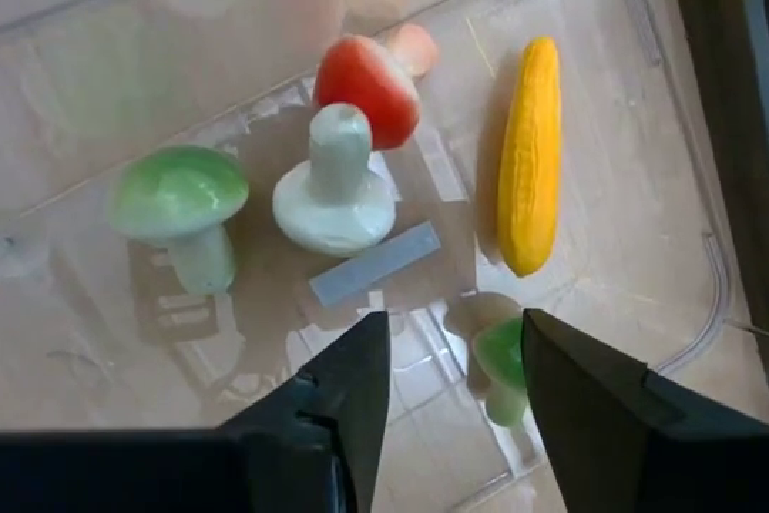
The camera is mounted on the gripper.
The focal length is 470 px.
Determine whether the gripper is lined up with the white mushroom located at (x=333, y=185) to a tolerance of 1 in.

no

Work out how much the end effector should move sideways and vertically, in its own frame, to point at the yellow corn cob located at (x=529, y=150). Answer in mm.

22 mm to the right, then 38 mm up

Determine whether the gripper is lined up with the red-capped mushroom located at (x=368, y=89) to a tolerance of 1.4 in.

no

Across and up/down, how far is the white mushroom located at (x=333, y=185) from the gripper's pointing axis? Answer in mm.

27 mm to the left, then 34 mm up

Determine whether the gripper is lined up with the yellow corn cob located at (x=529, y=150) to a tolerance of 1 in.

no

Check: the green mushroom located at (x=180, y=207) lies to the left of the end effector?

yes

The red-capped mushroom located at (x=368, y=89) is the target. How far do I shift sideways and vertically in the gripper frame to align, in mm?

19 mm to the left, then 54 mm up

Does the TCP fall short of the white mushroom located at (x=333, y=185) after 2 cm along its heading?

no

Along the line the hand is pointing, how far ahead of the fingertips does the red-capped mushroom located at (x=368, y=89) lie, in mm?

13 mm

